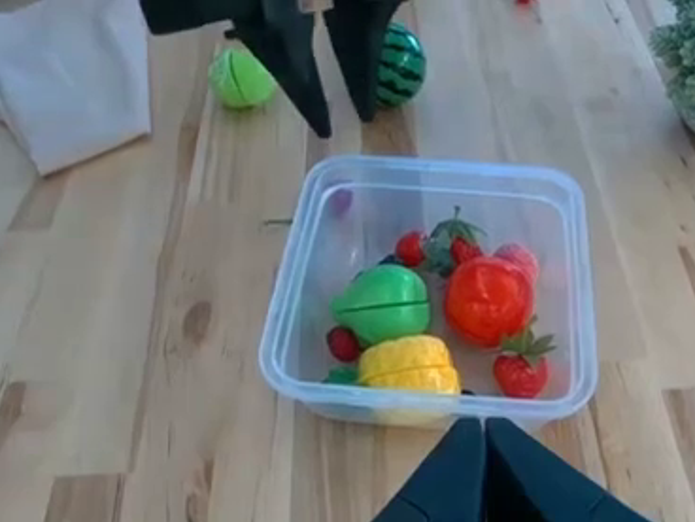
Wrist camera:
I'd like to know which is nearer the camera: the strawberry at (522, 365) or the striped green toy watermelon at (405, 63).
The strawberry.
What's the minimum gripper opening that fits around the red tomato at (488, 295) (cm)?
5.3 cm.
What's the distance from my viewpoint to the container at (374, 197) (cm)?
39.7 cm.
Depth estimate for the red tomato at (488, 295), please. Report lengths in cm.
36.0 cm.
